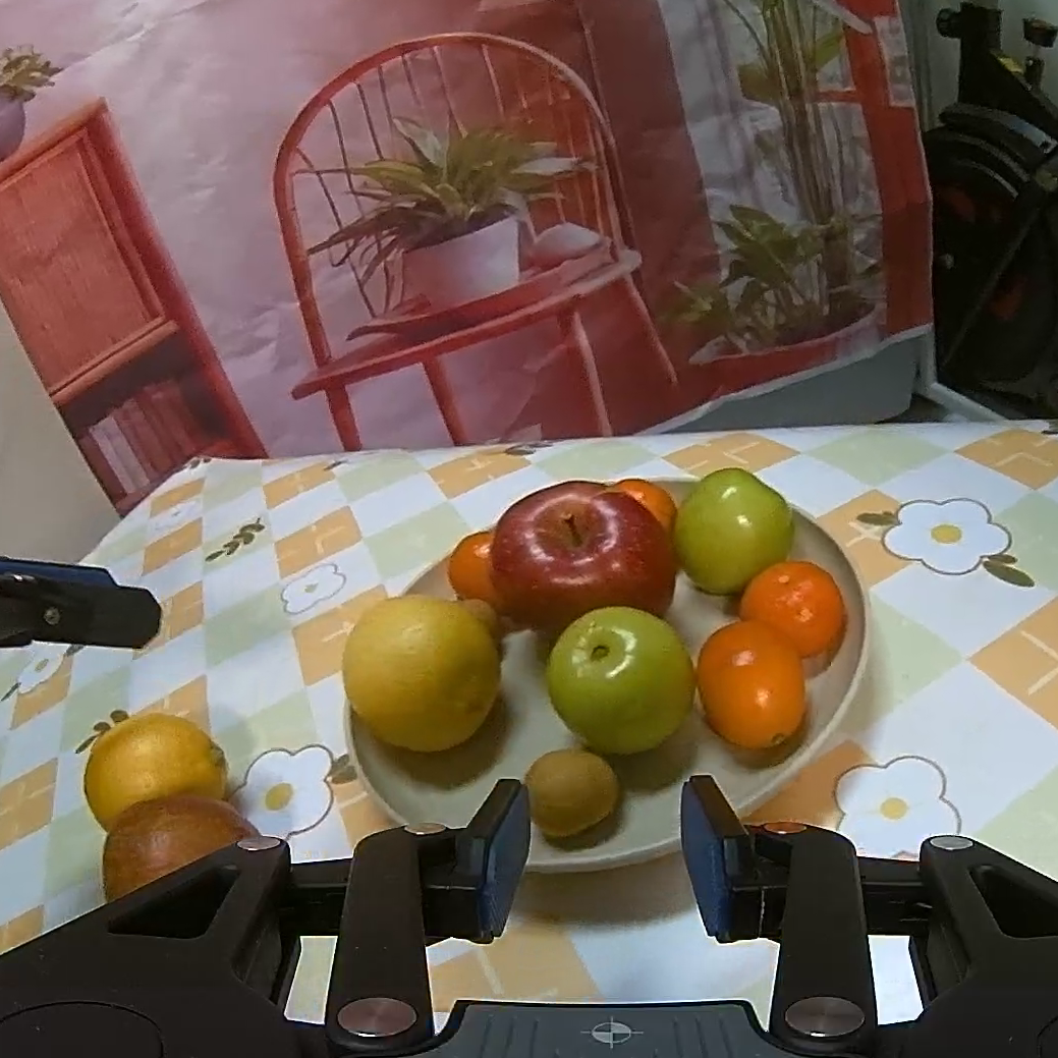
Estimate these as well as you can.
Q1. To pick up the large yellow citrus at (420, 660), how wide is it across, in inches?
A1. That'd be about 2.2 in.

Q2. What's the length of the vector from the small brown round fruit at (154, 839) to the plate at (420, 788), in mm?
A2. It comes to 98 mm.

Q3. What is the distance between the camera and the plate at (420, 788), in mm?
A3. Approximately 265 mm.

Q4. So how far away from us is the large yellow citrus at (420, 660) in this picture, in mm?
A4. About 255 mm from the camera.

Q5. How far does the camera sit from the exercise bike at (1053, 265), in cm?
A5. Depth: 91.9 cm.

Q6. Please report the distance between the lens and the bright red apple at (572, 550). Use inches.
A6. The depth is 10.7 in.

